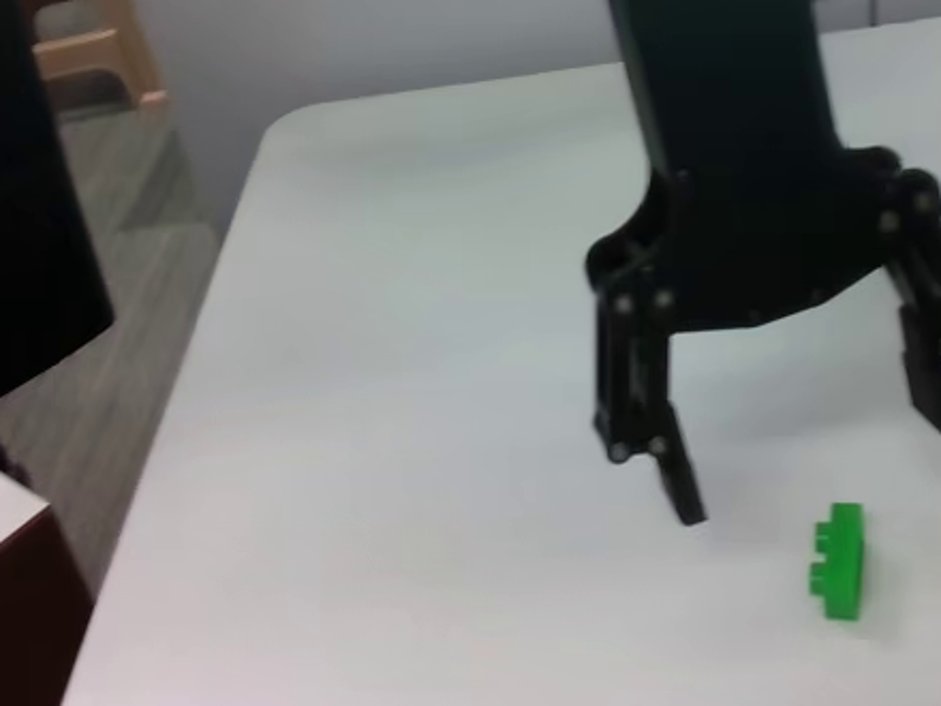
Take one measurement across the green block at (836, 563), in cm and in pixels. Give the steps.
Real span ~ 3.3 cm
Edges: (832, 618), (841, 503)
Span in pixels = sqrt((841 - 832)**2 + (618 - 503)**2) = 115 px
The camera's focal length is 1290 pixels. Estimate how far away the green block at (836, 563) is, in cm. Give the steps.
Depth = focal length * real span / span in pixels = 1290 * 3.3 / 115 = 37.0 cm
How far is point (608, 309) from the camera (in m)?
0.331
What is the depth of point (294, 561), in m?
0.416
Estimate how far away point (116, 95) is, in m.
2.362
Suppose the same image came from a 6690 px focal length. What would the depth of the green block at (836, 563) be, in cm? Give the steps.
Depth = focal length * real span / span in pixels = 6690 * 3.3 / 115 = 192.0 cm
